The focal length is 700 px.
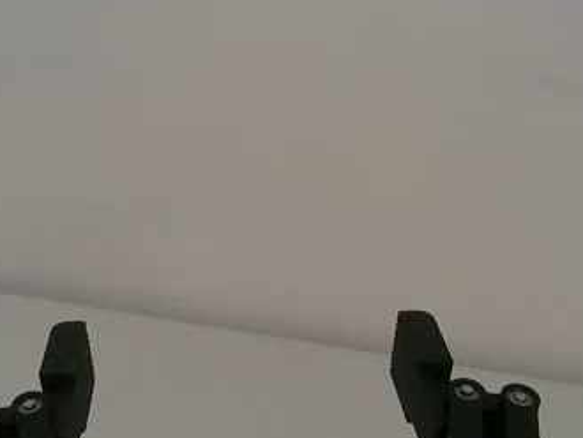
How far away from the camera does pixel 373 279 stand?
38.8 centimetres

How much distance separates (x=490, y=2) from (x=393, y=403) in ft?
0.62

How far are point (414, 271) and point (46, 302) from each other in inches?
8.06

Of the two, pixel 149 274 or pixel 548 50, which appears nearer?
pixel 548 50

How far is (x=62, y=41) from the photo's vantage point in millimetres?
354

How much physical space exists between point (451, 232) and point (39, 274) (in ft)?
0.79

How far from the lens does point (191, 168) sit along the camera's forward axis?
1.230 feet

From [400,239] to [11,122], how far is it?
0.731 ft

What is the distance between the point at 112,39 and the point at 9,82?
6.7cm

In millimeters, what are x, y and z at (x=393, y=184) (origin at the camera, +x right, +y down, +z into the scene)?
(51, -17, 363)

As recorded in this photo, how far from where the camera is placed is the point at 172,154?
1.223ft

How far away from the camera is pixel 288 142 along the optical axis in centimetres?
36.1

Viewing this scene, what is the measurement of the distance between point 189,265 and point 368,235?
0.10 m

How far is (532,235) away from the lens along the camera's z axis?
0.36 metres

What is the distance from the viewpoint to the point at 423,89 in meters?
0.34

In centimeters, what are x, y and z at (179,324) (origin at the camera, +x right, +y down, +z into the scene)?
(-6.2, 5.8, 37.8)

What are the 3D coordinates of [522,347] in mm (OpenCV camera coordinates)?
(125, 71, 390)

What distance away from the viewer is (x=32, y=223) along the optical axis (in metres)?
0.40

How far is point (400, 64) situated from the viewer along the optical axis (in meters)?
0.34
